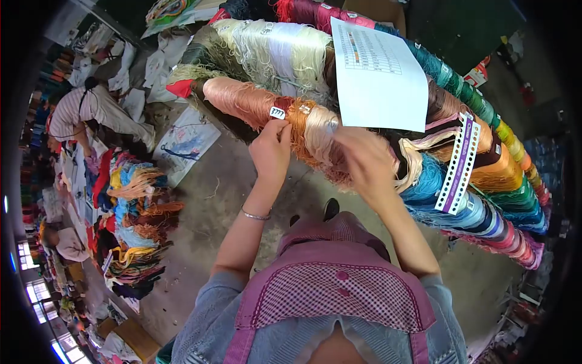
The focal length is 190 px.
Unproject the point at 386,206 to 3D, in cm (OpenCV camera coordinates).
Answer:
(16.1, 3.7, 27.7)

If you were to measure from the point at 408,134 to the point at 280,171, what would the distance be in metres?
0.318

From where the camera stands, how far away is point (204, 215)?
1.438 meters

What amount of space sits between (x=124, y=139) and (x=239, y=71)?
2010 millimetres

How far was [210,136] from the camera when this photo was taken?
4.771ft

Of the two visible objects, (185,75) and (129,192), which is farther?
(129,192)

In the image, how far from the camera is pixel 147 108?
139.4 cm

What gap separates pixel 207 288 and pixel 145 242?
92.0 cm

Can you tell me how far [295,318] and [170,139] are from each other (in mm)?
1771

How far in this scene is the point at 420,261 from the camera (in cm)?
27.5

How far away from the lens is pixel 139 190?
844 millimetres

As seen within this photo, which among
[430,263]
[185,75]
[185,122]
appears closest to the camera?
[430,263]

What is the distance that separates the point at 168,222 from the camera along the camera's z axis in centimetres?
104.6

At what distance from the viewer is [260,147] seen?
0.330m

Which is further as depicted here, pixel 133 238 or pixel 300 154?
pixel 133 238

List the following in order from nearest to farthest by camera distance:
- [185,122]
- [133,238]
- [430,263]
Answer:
[430,263] < [133,238] < [185,122]

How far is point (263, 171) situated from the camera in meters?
0.345

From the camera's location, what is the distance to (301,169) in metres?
1.310

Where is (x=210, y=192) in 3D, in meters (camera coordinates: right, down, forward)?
(-0.600, 0.072, 1.379)

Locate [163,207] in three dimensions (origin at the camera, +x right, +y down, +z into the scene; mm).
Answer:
(-799, 156, 1008)

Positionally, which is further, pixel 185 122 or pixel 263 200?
pixel 185 122

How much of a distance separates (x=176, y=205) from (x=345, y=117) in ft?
3.848

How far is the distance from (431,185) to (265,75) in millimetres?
543
